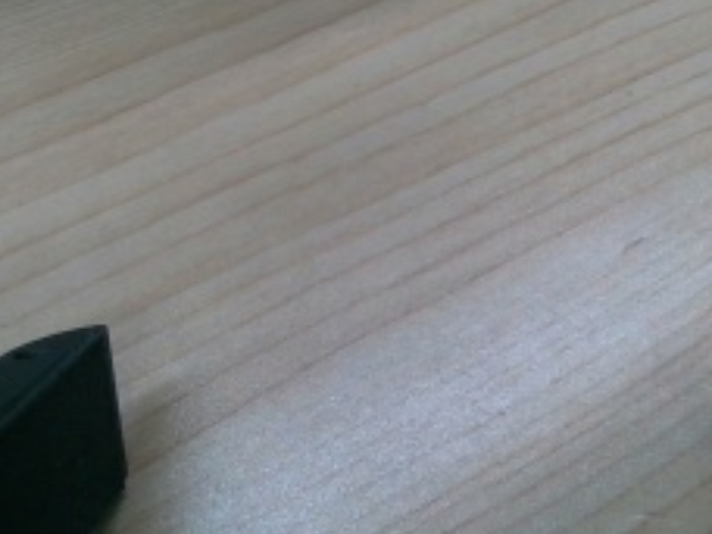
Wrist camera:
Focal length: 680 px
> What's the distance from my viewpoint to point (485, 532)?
The depth is 8.1cm.
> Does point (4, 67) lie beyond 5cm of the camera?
Yep
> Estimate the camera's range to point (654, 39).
Somewhere near 12.2cm.
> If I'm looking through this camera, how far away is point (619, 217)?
It's 10.3cm away.
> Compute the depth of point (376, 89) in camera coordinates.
It's 11.9cm away.
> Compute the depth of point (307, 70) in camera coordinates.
It's 12.2cm away.
